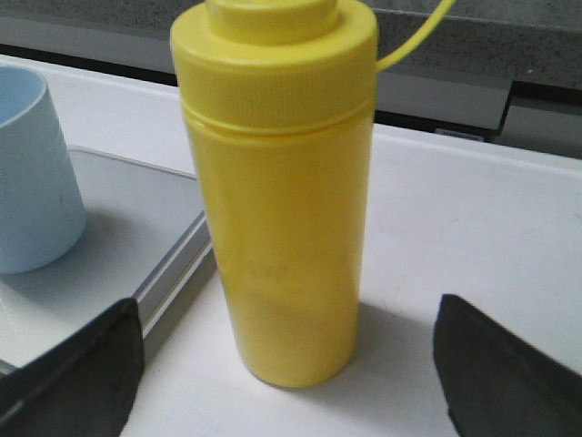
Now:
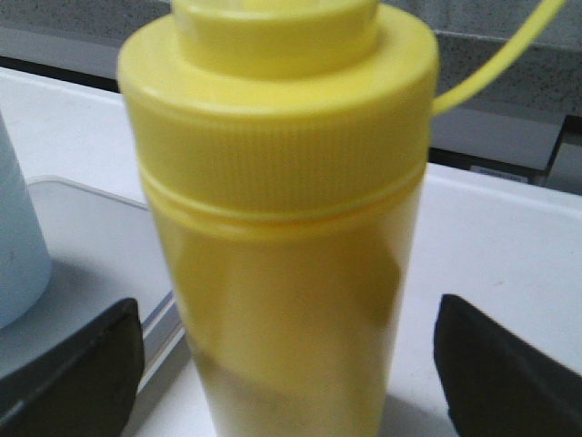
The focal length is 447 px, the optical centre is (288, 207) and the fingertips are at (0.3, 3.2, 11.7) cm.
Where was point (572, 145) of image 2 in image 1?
[519, 107]
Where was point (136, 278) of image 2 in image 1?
[158, 221]
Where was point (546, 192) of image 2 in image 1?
[497, 148]
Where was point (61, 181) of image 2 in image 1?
[90, 151]
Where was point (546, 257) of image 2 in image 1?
[495, 199]
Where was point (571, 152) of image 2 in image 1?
[519, 113]
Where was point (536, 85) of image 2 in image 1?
[485, 55]
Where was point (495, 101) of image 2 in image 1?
[452, 71]
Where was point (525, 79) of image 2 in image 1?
[475, 51]
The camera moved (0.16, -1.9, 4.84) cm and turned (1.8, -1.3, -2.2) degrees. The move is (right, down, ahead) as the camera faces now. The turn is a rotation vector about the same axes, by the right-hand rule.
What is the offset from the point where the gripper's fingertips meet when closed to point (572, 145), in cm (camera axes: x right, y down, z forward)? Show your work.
Match in image 1: (519, 107)
Lens distortion: small
With the camera's turn undone = (519, 107) rotated by (-1.8, 1.3, 2.2) degrees = (534, 130)
Shift in x = 534 - 572 = -38 px
Pixels from centre = 534 - 288 = 246 px
Depth = (focal length * move right - pixels from centre * move ahead) / shift = (447 * 0.16 - 246 * 4.84) / (-38) = (71.52 - 1190.64) / (-38) = -1119.12 / (-38) = 29.5 cm
Right of the camera = (x - centre x) * depth / focal length = (572 - 288) * 29.5 / 447 = 18.7 cm
Down from the camera = (y - centre y) * depth / focal length = (145 - 207) * 29.5 / 447 = -4.1 cm
From the fingertips = (right, down, depth) - fingertips = (18.7, -4.1, 29.5) - (0.3, 3.2, 11.7) = (18.4, -7.3, 17.8) cm
Between the fingers? no
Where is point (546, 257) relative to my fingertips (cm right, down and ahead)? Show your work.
Match in image 1: (495, 199)
Lens distortion: small
With the camera's turn undone = (495, 199) rotated by (-1.8, 1.3, 2.2) degrees = (507, 221)
Shift in x = 507 - 546 = -39 px
Pixels from centre = 507 - 288 = 219 px
Depth = (focal length * move right - pixels from centre * move ahead) / shift = (447 * 0.16 - 219 * 4.84) / (-39) = (71.52 - 1059.96) / (-39) = -988.44 / (-39) = 25.3 cm
Right of the camera ~ 14.4 cm
Down from the camera ~ 2.8 cm
From the fingertips = (right, down, depth) - fingertips = (14.4, 2.8, 25.3) - (0.3, 3.2, 11.7) = (14.1, -0.4, 13.6) cm
Between the fingers? no
